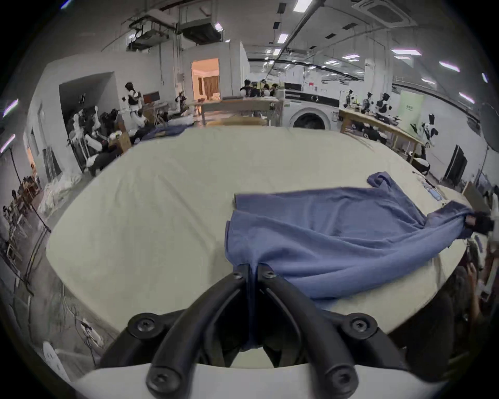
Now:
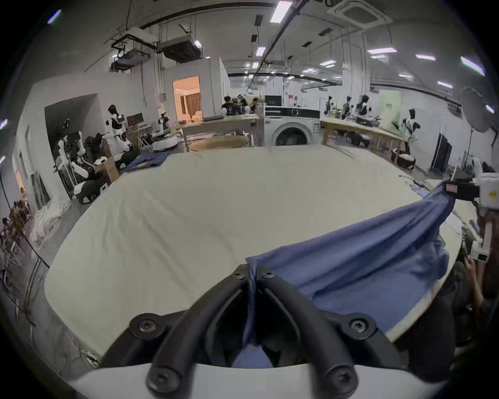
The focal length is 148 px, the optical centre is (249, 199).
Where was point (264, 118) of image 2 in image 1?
[284, 100]
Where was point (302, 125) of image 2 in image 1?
[321, 111]
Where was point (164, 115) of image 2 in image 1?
[181, 94]
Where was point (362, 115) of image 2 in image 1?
[382, 113]
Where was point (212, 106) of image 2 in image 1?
[230, 89]
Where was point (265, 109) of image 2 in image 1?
[285, 92]
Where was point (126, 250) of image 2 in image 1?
[137, 205]
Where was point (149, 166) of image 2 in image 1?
[165, 135]
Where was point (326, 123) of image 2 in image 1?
[345, 113]
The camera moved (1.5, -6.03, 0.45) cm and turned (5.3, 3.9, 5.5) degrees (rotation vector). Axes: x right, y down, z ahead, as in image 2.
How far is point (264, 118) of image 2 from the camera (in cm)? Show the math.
Match in image 1: (284, 100)
Lens distortion: too large to triangulate
Depth by eye: about 123.4 cm
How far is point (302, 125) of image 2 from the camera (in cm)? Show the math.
Match in image 1: (321, 111)
Lens distortion: too large to triangulate
Depth by eye: about 128.2 cm
